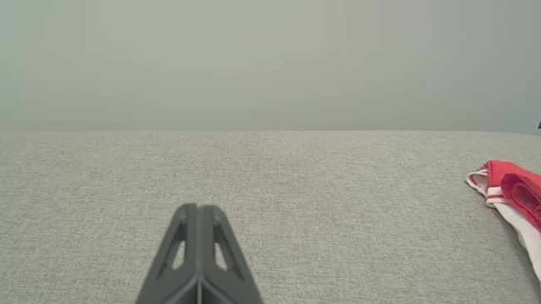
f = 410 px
> Please tell me the depth of the point at (415, 226) as seen from the camera. Answer in inches. Use a full sentence.
Relative to the camera, the point at (415, 226) sits at a depth of 12.8 inches.
> Report the depth value at the point at (68, 80). Answer in inches. Use a full sentence.
The point at (68, 80) sits 25.9 inches from the camera.
> Work out how far the point at (277, 3) is from the camera's viewpoint. Answer in inches. Use a full sentence.
The range from the camera to the point at (277, 3) is 23.8 inches.
> Of the point at (236, 11) and the point at (2, 191), which sits deeper in the scene? Use a full sentence.
In terms of distance to the camera, between the point at (236, 11) and the point at (2, 191) the larger belongs to the point at (236, 11).
